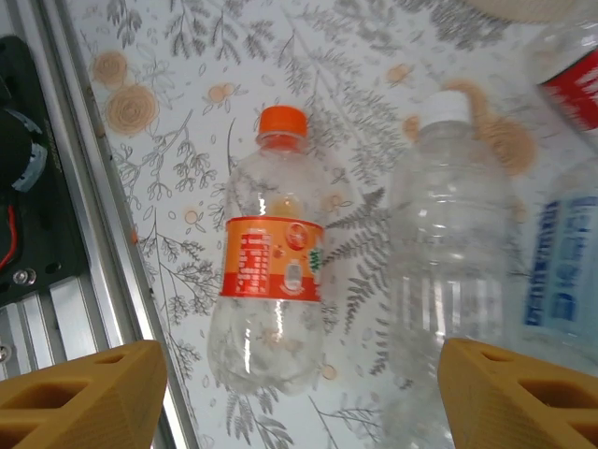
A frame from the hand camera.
[request] If the image is rotated 180 degrees, which side of the blue-capped bottle at 559,331 does the white cap at 445,105 end up on: right or left?
[reply] Right
[request] Where should a highlight box go to cover the white cap at 445,105, left or right?
[reply] Right
